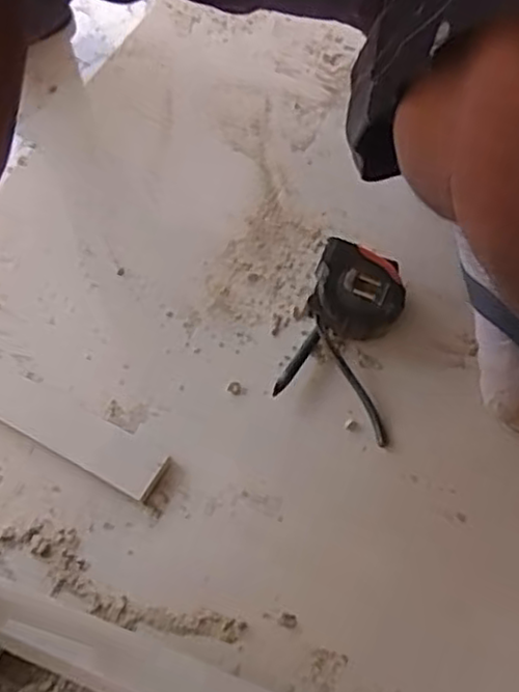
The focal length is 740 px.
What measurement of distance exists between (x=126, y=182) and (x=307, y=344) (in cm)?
24.7

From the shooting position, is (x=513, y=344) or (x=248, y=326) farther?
(x=248, y=326)

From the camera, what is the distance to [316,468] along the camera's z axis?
533 millimetres

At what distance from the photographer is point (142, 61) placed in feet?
2.49

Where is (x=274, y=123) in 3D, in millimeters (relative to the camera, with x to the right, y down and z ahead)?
(16, -208, 689)

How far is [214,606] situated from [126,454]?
12.9cm

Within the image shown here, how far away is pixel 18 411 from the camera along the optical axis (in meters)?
0.60

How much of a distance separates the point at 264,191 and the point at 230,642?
0.37 meters

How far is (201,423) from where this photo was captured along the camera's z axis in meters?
0.56

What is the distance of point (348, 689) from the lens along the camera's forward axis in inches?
18.25

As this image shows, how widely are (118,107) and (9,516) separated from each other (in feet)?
1.29

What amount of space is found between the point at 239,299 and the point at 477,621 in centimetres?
30.1

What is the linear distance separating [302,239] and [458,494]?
249 millimetres

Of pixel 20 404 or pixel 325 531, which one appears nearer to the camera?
pixel 325 531

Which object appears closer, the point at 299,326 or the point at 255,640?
the point at 255,640

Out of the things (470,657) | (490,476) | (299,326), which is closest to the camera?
(470,657)

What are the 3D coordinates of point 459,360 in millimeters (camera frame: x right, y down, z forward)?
(154, 11, 554)

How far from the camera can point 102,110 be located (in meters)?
0.73

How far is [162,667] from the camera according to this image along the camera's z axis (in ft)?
1.63

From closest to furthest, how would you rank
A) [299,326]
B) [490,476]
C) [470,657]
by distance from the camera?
[470,657] < [490,476] < [299,326]

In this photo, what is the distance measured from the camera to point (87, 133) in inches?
28.25

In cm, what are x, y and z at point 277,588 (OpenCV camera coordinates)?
(1.4, 16.1, 50.0)

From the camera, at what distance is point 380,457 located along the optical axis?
1.731 feet
